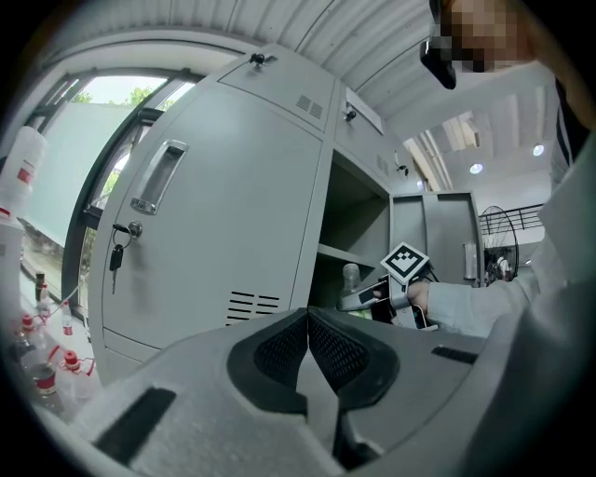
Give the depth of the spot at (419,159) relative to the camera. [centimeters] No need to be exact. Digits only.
319
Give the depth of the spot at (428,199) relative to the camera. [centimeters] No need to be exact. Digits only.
31
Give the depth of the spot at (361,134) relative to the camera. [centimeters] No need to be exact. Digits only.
36
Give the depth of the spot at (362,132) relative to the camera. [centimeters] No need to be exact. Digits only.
37
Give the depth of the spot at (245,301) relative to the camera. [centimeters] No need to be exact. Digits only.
17
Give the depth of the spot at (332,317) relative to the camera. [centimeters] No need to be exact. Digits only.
9
